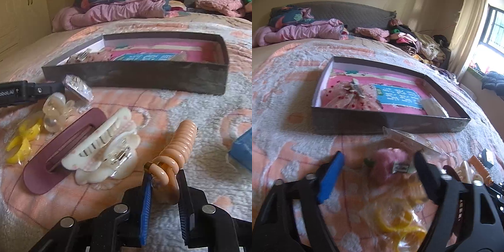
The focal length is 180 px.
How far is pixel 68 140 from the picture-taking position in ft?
0.51

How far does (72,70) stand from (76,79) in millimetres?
48

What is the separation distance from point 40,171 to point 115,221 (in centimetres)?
9.9

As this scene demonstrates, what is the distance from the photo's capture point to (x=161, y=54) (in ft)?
1.06

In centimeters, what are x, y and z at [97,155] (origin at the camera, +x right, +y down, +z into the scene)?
(-2.2, 2.2, 13.1)

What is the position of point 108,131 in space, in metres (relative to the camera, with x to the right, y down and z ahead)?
(-0.014, 0.004, 0.146)

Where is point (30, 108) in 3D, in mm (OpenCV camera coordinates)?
(-153, -27, 246)

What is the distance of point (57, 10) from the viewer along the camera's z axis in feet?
7.46

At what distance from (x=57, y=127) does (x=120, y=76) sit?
103 millimetres

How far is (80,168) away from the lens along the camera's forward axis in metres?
0.12

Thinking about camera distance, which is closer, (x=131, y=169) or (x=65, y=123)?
(x=131, y=169)

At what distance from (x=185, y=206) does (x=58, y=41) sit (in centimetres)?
108.6

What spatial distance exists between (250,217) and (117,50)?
41.5cm

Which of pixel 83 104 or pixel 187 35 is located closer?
pixel 83 104

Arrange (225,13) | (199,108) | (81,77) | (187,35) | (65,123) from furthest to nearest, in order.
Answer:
(225,13)
(187,35)
(81,77)
(65,123)
(199,108)

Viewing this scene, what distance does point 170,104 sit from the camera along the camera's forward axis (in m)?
0.19

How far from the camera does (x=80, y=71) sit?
0.25 m

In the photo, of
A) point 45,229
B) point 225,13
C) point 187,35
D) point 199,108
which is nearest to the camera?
point 45,229

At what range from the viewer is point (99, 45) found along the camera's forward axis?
42.4 cm

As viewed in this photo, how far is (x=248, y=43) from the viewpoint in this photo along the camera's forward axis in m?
0.39

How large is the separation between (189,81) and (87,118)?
12.3cm

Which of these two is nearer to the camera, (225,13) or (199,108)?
(199,108)

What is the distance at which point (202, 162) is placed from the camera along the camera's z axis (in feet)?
0.42
